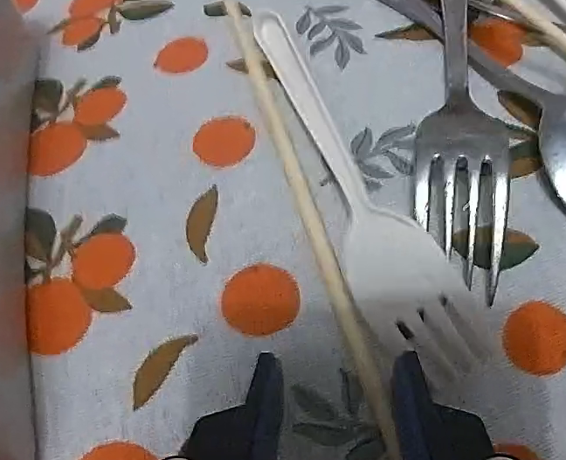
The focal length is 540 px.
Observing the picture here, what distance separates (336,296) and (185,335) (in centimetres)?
4.2

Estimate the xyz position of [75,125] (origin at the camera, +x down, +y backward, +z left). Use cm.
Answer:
(-3.8, -18.7, 7.7)

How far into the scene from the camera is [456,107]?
0.525 ft

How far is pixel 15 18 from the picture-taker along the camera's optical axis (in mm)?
183

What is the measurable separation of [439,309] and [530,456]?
0.151ft

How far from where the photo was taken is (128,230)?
161mm

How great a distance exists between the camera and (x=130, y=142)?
17.9 centimetres

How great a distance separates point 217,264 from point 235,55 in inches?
3.39

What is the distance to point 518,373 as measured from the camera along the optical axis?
0.416ft

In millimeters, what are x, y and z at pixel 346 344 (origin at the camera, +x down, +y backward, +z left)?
(30, -137, -16)

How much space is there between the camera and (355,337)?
137 millimetres

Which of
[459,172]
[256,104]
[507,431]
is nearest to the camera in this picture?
[507,431]

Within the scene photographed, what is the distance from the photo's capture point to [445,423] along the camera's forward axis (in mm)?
91

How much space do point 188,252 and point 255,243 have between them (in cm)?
2.0

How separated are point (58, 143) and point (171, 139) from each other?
1.77 inches

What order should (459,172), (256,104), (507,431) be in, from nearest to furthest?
1. (507,431)
2. (459,172)
3. (256,104)

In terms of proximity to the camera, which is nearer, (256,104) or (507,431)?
(507,431)

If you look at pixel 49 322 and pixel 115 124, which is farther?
pixel 115 124

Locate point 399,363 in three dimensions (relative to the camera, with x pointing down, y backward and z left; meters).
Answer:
(0.029, -0.114, -0.025)

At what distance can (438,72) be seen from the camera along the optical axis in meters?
0.18

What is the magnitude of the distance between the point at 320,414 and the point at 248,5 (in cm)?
16.3

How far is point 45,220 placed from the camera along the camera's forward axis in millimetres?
167

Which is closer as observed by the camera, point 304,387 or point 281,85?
point 304,387
